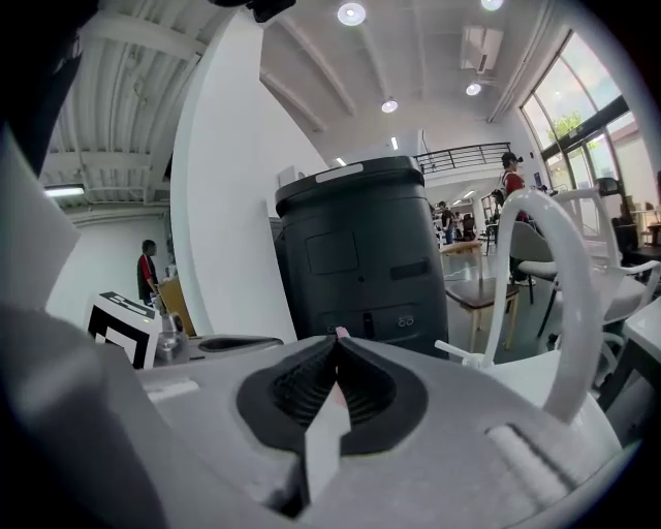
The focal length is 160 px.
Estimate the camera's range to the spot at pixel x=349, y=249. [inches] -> 18.2 inches or so.
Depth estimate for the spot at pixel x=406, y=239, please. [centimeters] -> I'd say 43.1 centimeters.
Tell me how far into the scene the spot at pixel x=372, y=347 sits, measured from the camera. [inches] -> The camera is 3.3 inches from the spot at pixel x=372, y=347.
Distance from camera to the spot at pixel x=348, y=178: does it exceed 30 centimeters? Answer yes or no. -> Yes.
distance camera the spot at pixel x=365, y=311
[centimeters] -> Around 47.3 centimeters.
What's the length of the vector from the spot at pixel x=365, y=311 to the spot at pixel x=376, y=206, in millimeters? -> Close to 323 millimeters.
